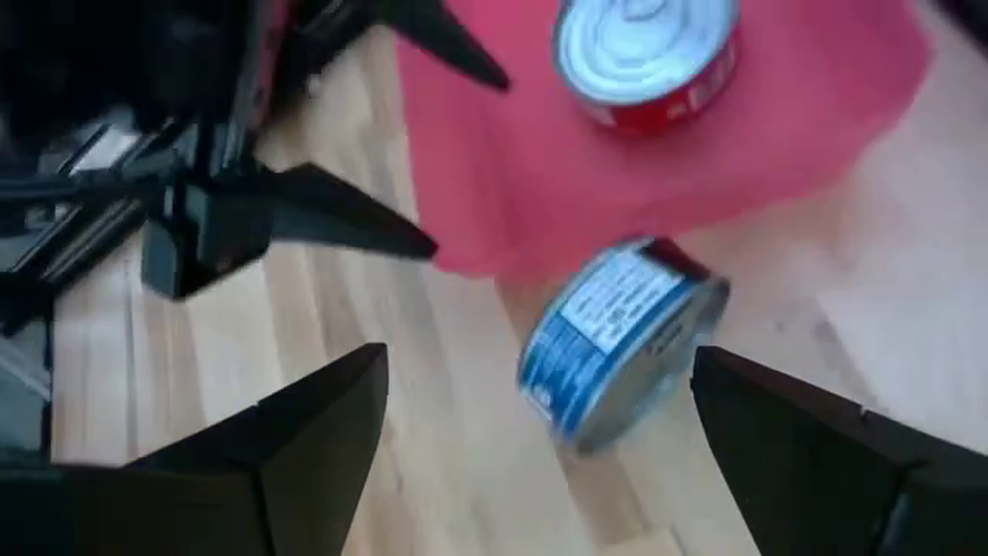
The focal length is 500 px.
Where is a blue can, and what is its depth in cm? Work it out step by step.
Position in the image: (618, 340)
Opposite edges: (544, 414), (691, 260)
Size in the image = √((691 - 544)² + (414 - 260)²) = 213 px
Physical size ≈ 7.0 cm
Distance = focal length × physical size / size in the image = 500 × 7.0 / 213 = 16.4 cm
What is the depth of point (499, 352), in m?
0.263
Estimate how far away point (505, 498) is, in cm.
24.6
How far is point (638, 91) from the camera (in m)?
0.215
